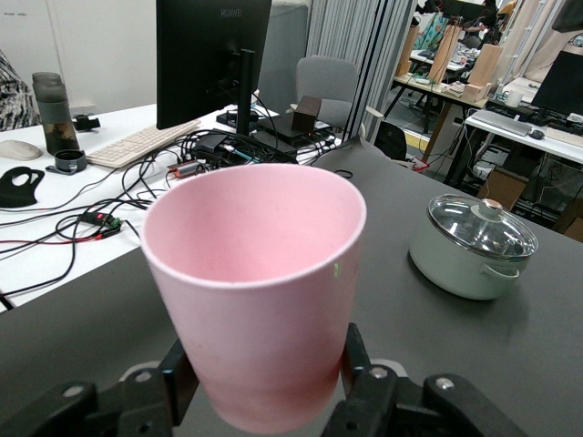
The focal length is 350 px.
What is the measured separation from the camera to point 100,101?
88.08 inches

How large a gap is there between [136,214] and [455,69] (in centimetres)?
254.4

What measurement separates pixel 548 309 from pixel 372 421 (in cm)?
92.1

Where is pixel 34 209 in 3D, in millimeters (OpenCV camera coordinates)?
(-588, -28, 790)

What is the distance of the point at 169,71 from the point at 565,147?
203.1 centimetres

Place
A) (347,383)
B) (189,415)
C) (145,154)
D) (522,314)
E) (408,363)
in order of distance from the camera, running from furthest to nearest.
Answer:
(145,154) → (522,314) → (408,363) → (189,415) → (347,383)

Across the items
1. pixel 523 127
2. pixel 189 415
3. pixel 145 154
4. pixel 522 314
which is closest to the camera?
pixel 189 415

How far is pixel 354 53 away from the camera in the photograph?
90.05 inches

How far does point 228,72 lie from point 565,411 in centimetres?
108.8

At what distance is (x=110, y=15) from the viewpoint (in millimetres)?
2064

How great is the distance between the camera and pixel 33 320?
1.865ft

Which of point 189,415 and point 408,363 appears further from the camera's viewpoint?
point 408,363

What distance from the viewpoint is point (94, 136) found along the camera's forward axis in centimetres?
111.3

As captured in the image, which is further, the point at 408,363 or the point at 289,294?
the point at 408,363

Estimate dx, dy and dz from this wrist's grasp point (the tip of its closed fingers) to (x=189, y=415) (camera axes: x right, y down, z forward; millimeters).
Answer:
(-136, 209, 327)

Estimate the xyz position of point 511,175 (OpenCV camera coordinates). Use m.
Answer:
(1.540, -0.334, 2.485)

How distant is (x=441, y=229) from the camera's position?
2.416 feet

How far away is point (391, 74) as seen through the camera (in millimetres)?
2283

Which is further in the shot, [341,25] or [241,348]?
[341,25]

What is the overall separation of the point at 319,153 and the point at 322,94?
106.5cm

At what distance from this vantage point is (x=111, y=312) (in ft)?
1.983

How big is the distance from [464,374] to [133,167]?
37.38 inches

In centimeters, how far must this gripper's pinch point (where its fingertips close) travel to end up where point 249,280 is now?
3.7

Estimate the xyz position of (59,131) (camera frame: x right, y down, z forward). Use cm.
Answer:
(-64.2, -24.9, 95.7)

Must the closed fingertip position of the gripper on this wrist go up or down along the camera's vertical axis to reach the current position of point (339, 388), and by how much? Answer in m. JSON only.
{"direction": "down", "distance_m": 0.199}

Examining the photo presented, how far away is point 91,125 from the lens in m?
1.123

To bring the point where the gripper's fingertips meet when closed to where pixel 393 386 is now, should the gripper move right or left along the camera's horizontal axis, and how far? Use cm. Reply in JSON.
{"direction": "right", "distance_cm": 4.1}
